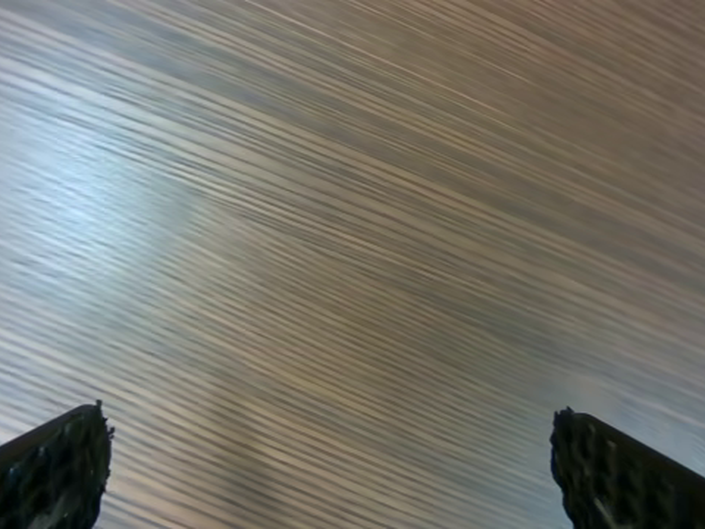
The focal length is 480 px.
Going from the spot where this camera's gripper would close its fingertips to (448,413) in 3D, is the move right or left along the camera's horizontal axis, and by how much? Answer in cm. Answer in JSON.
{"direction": "right", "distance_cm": 3.7}

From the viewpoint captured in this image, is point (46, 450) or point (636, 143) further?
point (636, 143)

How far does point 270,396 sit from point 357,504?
46mm

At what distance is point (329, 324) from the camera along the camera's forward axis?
16.0 cm

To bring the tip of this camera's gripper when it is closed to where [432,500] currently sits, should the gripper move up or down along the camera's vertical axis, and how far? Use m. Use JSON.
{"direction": "down", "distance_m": 0.046}

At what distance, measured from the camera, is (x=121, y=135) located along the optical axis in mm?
154

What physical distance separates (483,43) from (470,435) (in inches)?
5.59

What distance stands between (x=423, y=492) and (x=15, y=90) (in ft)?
0.620

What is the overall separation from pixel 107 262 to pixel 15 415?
0.177 ft

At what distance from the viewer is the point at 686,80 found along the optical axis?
190mm

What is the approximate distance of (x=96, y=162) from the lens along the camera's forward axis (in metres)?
0.152

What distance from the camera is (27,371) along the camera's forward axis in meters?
0.144

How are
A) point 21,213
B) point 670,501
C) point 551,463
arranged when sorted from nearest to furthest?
point 670,501 → point 21,213 → point 551,463

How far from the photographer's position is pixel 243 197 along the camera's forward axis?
0.159m

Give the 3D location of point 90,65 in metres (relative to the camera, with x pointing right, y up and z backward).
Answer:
(-0.087, 0.066, -0.154)

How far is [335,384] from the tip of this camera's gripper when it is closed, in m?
0.064

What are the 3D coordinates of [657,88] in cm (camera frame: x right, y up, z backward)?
(11.9, 6.9, -18.8)

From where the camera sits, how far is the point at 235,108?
16.0 centimetres

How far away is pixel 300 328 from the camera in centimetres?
15.9

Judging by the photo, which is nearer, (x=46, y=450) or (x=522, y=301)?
(x=46, y=450)

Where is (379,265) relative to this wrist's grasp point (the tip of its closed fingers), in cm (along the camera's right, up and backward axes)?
(1.3, 3.4, -7.0)

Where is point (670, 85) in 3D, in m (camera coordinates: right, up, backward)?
(0.125, 0.070, -0.189)

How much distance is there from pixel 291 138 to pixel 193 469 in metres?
0.113

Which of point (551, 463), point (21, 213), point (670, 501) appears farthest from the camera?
point (551, 463)

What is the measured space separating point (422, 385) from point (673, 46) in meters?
0.167

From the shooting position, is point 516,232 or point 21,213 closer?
point 21,213

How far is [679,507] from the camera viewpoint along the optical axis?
66mm
